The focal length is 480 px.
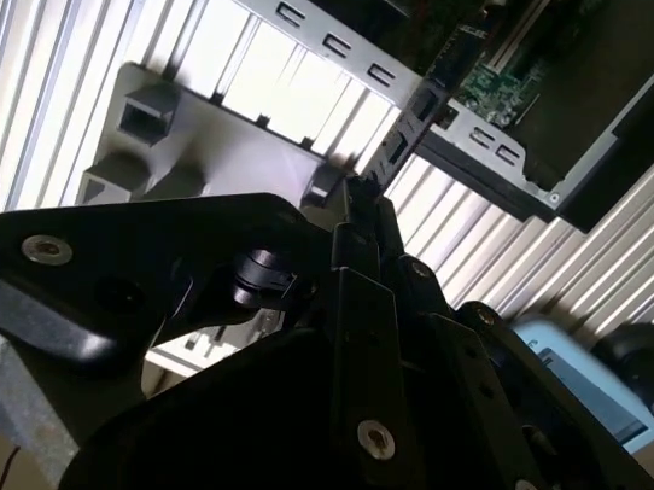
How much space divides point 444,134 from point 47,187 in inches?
14.30

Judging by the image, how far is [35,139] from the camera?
1.318ft

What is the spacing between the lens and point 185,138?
0.387m

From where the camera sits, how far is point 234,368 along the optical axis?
0.247ft

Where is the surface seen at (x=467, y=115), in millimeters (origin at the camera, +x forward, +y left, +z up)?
(206, -62, 57)

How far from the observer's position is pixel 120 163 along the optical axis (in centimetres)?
39.1

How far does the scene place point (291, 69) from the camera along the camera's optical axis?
0.363 m

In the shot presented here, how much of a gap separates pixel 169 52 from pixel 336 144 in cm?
14.5

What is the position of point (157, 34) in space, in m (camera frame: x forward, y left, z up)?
(0.356, 0.127, 0.158)

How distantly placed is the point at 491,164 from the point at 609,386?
352mm

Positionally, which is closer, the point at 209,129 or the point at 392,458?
the point at 392,458

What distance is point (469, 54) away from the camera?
13.8 cm

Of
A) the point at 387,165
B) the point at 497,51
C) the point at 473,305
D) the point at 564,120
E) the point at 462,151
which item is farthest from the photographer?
the point at 497,51

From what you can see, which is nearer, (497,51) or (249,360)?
(249,360)

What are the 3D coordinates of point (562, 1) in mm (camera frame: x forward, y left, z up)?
(314, -162, 167)

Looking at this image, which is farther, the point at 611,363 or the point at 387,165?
the point at 611,363

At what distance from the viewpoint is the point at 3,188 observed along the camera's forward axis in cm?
42.5

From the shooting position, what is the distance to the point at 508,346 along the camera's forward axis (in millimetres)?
105

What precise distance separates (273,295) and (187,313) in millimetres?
21

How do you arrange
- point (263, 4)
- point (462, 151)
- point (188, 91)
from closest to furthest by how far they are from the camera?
point (263, 4)
point (462, 151)
point (188, 91)

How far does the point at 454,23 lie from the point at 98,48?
0.267m

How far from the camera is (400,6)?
0.664 ft

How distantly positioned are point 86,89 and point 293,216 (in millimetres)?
343
